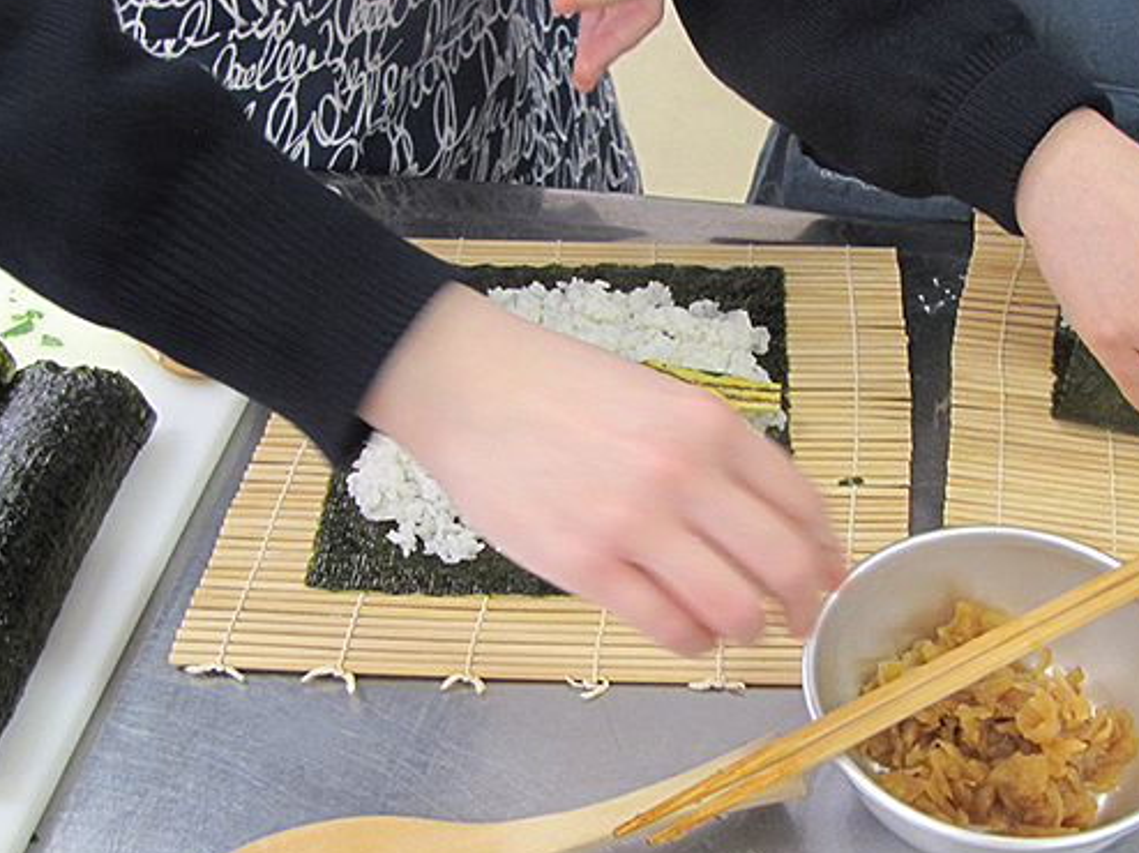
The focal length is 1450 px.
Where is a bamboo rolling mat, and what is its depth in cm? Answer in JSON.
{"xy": [566, 628], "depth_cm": 56.6}
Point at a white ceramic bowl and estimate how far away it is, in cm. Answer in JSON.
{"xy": [1100, 648], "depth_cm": 52.6}
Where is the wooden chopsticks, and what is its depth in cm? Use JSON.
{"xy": [981, 655], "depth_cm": 47.9}
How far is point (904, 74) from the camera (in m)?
0.589
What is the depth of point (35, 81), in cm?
42.9
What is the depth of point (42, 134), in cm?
42.3
